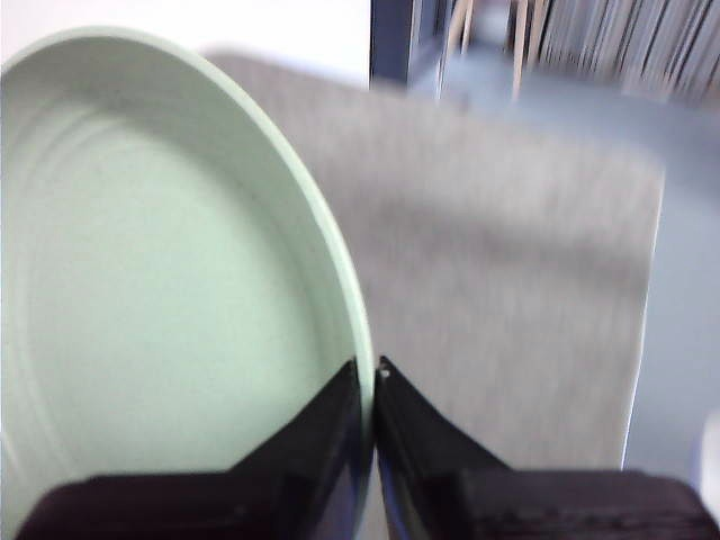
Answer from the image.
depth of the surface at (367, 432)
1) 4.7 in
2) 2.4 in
1
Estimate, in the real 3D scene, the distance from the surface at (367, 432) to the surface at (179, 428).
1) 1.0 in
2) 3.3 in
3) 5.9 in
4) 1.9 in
2
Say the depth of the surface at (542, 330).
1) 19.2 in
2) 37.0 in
1
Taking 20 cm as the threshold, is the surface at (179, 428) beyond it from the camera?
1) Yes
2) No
2
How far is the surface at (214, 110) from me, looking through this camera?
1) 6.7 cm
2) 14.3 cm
2
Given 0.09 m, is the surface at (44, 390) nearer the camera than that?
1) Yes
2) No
2
